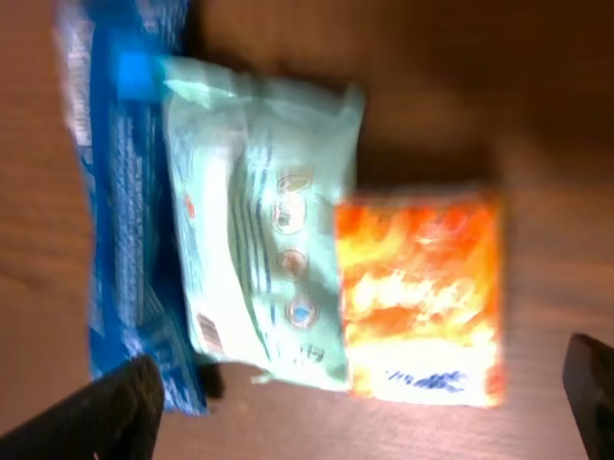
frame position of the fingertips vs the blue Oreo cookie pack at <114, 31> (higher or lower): Lower.
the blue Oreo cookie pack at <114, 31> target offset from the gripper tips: 83 mm to the left; 74 mm up; 87 mm forward.
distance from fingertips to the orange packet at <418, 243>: 53 mm.
